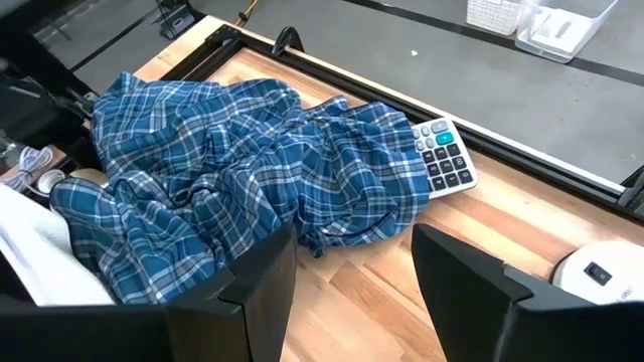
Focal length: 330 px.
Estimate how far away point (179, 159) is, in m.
0.517
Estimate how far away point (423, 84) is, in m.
1.775
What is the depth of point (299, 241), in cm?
44.7
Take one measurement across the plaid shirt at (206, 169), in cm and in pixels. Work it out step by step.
Real size: about 45.5 cm
Opposite edges: (60, 212), (401, 113)
Size in pixels = sqrt((401 - 60)^2 + (212 - 113)^2) = 355 px
